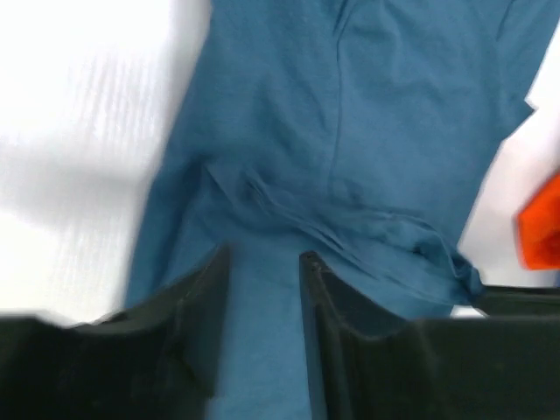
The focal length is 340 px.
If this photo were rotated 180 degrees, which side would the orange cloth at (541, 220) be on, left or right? left
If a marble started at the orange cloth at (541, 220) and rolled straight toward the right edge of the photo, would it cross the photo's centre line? no
